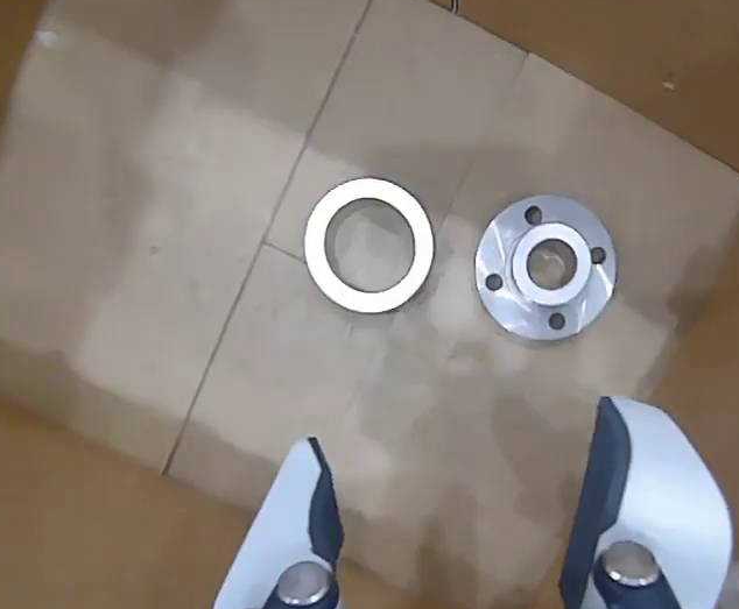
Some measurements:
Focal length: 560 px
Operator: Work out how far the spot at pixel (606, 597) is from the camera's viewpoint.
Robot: 69 mm
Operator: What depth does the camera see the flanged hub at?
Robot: 236 mm
